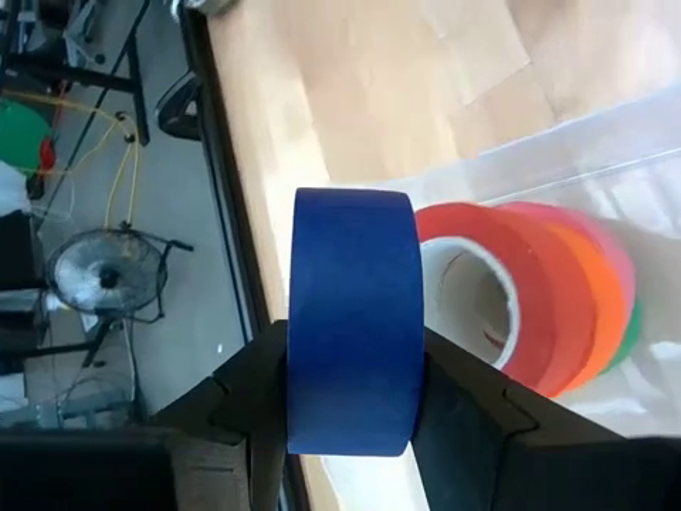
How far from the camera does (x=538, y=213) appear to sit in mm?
162

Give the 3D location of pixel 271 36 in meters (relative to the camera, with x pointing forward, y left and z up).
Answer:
(0.363, 0.055, 0.175)

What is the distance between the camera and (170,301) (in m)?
2.36

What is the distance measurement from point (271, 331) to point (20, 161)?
4.67m

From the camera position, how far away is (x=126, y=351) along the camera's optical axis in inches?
110.00

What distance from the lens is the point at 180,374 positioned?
89.99 inches

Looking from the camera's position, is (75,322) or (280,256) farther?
(75,322)

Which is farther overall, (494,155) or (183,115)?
(183,115)

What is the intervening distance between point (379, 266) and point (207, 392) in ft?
0.13

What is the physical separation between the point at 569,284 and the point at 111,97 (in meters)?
3.40

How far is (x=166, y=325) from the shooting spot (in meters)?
2.40

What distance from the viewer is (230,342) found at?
196.0cm

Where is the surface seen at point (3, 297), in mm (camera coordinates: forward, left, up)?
(3210, 2529, -314)

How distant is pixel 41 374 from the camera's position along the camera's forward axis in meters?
3.46

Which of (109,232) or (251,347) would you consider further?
(109,232)

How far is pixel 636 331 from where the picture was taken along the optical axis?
19.2 centimetres

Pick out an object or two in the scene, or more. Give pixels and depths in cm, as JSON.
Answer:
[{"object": "solid blue tape roll", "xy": [356, 320], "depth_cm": 8.4}]

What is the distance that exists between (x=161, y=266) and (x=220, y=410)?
2.35 metres
